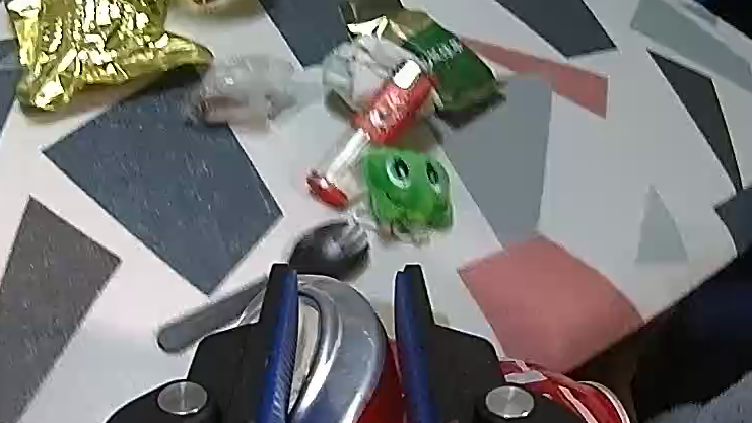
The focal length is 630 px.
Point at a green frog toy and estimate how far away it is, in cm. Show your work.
Position in the image: (410, 199)
Edges: (400, 149), (418, 240)
Size in pixels = √((418 - 400)² + (240 - 149)²) = 93 px
Real size ≈ 4.5 cm
Distance = focal length · real size / size in pixels = 630 · 4.5 / 93 = 30.5 cm
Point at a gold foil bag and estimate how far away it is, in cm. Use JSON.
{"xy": [89, 25], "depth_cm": 35.1}
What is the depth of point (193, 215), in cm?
29.0
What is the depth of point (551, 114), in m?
0.39
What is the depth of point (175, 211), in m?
0.29
